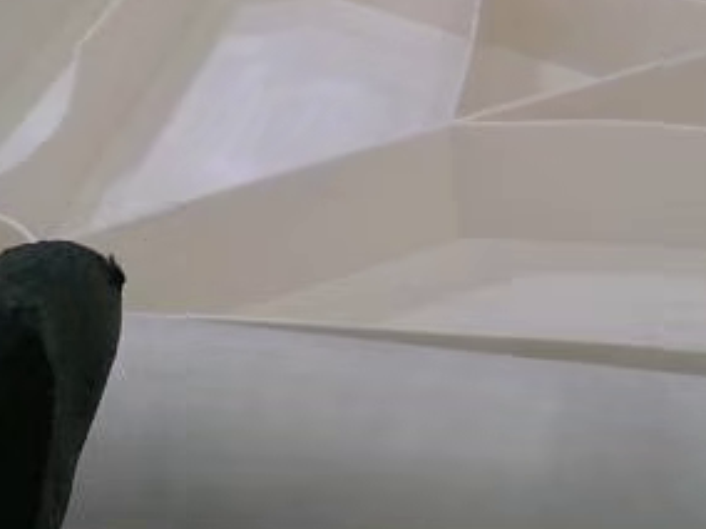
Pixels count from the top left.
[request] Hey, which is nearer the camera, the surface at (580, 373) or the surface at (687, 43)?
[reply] the surface at (580, 373)
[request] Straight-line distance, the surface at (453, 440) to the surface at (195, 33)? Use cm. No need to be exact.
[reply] 23 cm
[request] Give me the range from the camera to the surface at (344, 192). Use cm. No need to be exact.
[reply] 23 cm
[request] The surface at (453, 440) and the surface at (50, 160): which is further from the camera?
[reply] the surface at (50, 160)
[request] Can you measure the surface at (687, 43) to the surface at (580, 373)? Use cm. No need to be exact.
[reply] 16 cm
